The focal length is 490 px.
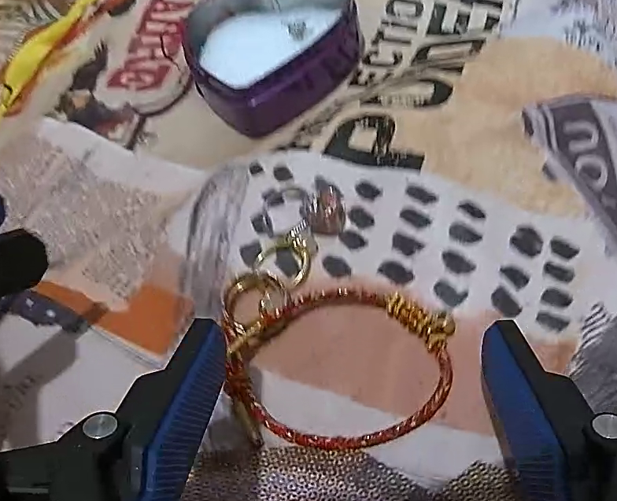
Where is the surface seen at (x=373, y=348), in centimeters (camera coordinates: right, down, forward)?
(1.9, 2.9, 14.1)

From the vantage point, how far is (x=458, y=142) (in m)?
0.18

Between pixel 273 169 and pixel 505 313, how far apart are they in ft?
0.34

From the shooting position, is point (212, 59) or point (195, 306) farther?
point (212, 59)

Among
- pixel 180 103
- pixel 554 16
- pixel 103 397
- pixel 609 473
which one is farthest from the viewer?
pixel 180 103

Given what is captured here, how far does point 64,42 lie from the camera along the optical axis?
0.35 meters

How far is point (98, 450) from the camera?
0.07 meters

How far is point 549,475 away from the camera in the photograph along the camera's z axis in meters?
0.07

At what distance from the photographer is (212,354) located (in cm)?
11.1

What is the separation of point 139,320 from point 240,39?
0.17 meters

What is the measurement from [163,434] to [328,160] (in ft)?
0.43

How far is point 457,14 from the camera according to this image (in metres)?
0.26

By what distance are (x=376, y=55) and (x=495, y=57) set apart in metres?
0.08

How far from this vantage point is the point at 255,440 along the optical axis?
0.415 ft

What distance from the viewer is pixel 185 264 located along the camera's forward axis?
17.4cm

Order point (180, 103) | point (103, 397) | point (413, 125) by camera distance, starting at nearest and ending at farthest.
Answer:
1. point (103, 397)
2. point (413, 125)
3. point (180, 103)

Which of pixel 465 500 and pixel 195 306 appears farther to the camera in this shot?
pixel 195 306

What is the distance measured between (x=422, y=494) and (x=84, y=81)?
12.01 inches

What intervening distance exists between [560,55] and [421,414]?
0.18m

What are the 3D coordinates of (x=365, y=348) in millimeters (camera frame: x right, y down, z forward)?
(17, 29, 142)

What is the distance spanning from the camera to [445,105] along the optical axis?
188 mm

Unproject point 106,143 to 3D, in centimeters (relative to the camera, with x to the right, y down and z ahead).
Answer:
(-11.6, -5.9, 25.7)

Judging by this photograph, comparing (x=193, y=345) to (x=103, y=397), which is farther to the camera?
(x=103, y=397)
